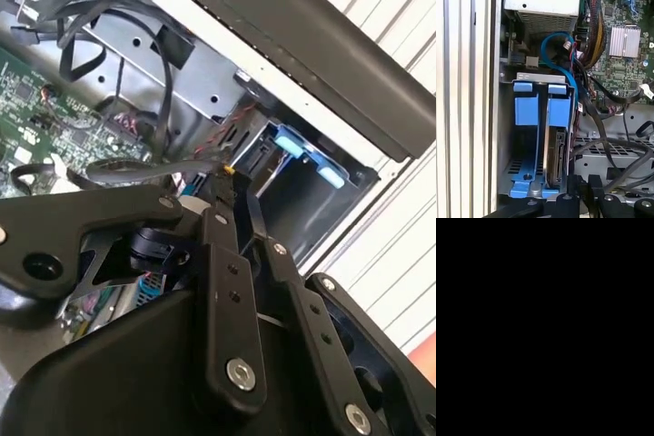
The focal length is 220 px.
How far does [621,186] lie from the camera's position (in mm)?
258

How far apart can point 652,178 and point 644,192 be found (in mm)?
22

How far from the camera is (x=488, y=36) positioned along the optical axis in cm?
35.5

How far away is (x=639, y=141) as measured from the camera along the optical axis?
13.61 inches

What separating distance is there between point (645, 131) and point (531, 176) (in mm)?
207

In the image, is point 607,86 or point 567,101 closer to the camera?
point 567,101

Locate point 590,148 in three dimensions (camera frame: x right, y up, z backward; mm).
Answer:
(62, -55, -293)

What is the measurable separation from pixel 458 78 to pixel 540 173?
0.209 meters

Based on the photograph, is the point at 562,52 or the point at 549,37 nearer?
the point at 549,37

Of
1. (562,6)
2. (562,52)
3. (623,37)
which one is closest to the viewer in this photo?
(562,6)

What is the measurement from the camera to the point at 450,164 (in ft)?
1.263

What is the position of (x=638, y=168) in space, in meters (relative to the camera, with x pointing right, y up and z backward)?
(0.120, -0.076, -0.265)

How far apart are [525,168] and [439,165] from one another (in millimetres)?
195

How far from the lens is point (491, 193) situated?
20.6 centimetres

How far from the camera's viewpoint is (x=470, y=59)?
359 mm

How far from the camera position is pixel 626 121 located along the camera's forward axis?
0.353 meters

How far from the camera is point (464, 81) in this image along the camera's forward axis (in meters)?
0.365

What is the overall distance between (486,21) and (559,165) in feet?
0.844

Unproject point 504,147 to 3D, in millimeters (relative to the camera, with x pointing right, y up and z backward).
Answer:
(-46, -44, -254)

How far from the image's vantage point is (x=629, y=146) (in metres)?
0.304

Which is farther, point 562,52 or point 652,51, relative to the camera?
point 652,51

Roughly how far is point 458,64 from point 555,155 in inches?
9.35

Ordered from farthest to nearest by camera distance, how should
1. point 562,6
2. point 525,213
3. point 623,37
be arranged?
1. point 623,37
2. point 562,6
3. point 525,213
